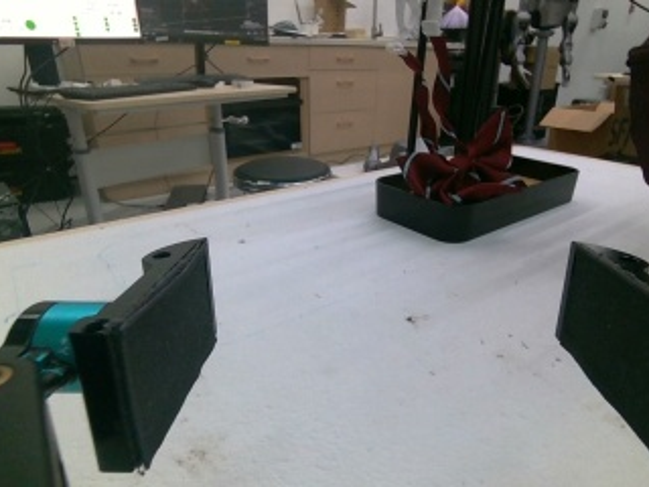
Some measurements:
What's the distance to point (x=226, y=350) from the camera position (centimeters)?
21.2 centimeters

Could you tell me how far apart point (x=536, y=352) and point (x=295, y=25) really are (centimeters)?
299.7 centimeters

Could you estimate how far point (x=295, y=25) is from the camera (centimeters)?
281.2 centimeters

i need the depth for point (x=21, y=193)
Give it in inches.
88.2 inches

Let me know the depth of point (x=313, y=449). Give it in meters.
0.158 meters

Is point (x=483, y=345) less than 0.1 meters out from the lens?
no

